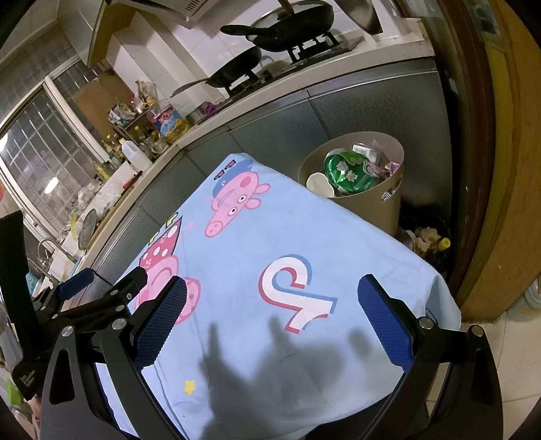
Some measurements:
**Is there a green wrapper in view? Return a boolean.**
True

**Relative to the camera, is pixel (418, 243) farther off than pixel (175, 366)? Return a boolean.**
True

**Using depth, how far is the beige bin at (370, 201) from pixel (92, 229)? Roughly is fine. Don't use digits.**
One thousand two hundred eighty-six millimetres

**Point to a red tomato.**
Red tomato not found

